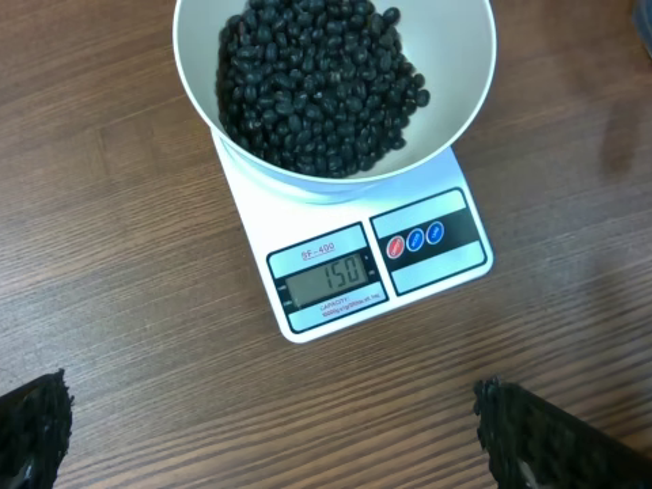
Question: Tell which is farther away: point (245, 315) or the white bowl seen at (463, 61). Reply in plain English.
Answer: Point (245, 315) is further.

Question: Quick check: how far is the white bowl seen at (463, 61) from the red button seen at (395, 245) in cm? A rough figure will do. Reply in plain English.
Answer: Straight line: 12 centimeters.

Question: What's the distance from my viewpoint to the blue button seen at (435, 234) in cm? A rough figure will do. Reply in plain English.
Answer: Roughly 30 centimeters.

